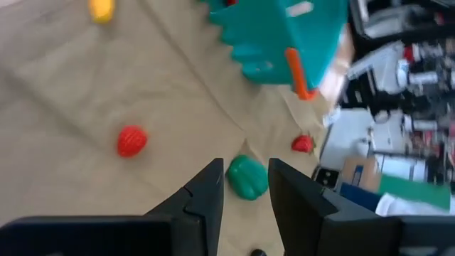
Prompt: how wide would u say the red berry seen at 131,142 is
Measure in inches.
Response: 0.9 inches

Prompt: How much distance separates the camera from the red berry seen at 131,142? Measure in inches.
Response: 7.4 inches

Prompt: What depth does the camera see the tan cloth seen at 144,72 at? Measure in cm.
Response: 20.8 centimetres

